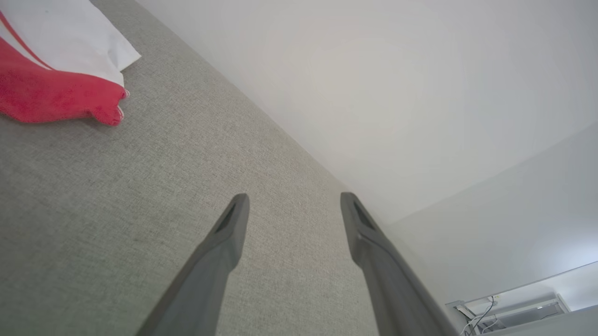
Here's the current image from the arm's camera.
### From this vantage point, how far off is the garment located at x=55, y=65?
I'd estimate 0.146 m.

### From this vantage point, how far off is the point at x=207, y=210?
I'd estimate 0.204 m.

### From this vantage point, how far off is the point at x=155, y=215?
I'd estimate 0.173 m.

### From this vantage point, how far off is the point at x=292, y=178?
I'd estimate 0.328 m.

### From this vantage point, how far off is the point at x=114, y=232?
I'd estimate 0.151 m.

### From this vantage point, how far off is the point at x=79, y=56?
I'd estimate 0.161 m.

